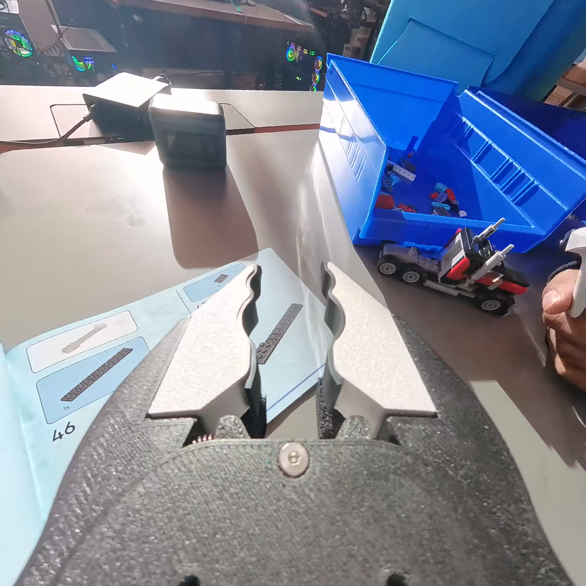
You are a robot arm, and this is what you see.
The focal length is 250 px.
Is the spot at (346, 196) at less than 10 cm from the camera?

no

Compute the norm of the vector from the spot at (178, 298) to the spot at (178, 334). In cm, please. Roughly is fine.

12 cm

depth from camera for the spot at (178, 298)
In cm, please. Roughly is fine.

19 cm

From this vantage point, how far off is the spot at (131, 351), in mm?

162 mm

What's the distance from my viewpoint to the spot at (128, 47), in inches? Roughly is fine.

57 in

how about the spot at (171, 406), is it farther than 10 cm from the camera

no

